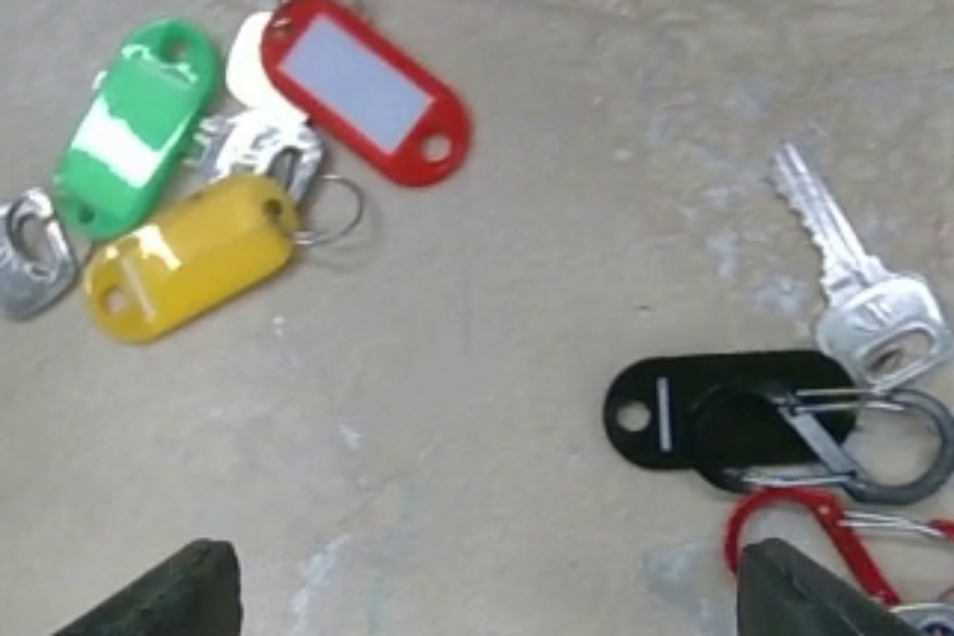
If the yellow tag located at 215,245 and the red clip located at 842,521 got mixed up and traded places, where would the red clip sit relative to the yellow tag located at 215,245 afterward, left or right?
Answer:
left
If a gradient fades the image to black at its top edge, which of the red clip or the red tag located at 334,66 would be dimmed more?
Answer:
the red tag
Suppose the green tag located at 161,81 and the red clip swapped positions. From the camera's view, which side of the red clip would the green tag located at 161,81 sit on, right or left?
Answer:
right
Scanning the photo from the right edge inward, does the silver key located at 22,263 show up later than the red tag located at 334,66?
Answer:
yes
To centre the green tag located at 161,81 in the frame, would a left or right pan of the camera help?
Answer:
left
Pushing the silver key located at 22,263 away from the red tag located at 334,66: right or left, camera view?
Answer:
left
